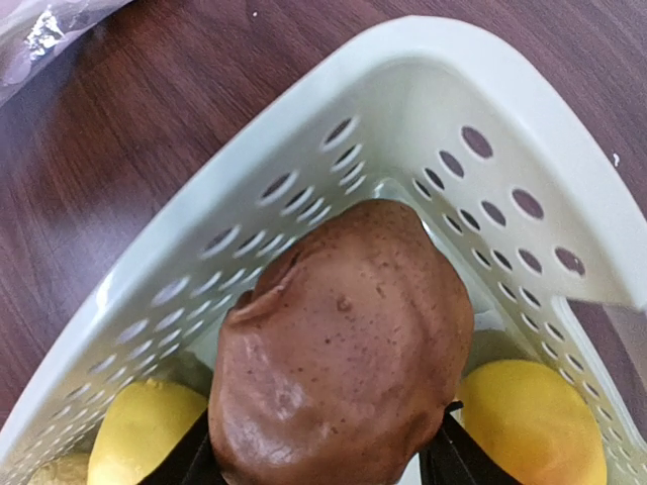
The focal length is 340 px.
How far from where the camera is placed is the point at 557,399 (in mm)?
88

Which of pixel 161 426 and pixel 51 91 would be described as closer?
pixel 161 426

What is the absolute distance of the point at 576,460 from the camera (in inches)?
2.92

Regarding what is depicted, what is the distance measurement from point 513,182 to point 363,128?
3.0cm

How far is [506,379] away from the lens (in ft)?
0.327

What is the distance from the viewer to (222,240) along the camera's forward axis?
64mm

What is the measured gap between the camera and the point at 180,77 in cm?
13.7

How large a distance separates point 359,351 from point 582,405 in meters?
0.092

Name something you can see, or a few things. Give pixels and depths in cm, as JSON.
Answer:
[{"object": "brown round food", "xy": [344, 364], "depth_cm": 5.9}]

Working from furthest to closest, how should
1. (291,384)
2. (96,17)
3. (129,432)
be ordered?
(96,17)
(129,432)
(291,384)

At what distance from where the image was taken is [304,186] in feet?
0.233

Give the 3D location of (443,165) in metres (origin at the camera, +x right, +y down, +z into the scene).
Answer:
(0.027, -0.017, 0.076)

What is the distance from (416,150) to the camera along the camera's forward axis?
82mm

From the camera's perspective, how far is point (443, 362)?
0.070 meters

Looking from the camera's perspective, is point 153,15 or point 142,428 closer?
point 142,428

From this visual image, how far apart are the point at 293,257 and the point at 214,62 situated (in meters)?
0.116

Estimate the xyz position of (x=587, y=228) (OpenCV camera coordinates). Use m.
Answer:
(0.040, -0.002, 0.043)

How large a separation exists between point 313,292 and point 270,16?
134mm
